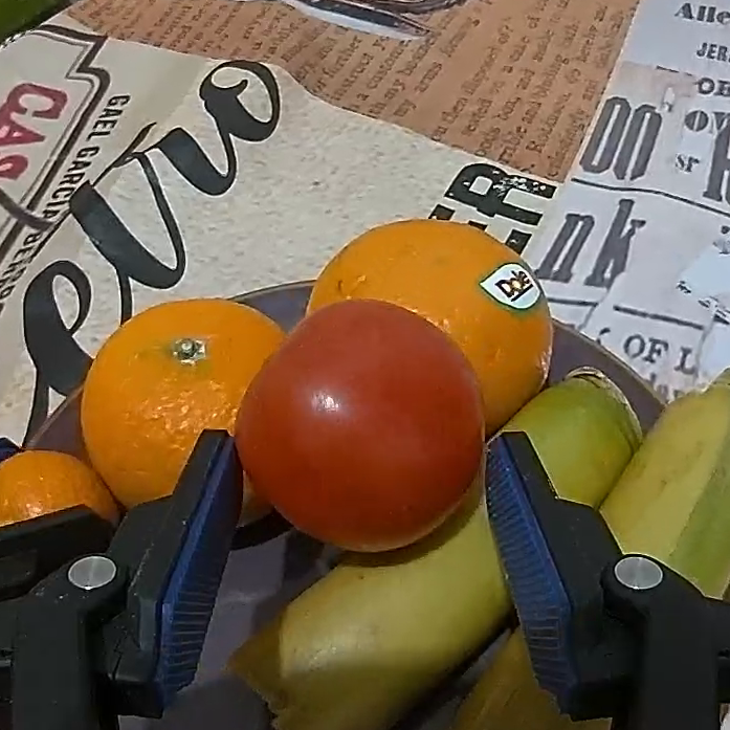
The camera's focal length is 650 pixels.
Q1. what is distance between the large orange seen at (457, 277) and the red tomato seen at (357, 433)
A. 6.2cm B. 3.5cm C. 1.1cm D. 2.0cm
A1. A.

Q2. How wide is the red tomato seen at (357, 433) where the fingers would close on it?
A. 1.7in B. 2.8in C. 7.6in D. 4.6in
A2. A.

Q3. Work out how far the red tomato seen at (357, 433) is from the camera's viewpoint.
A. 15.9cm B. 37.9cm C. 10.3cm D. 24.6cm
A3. C.

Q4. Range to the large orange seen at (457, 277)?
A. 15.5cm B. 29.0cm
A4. A.

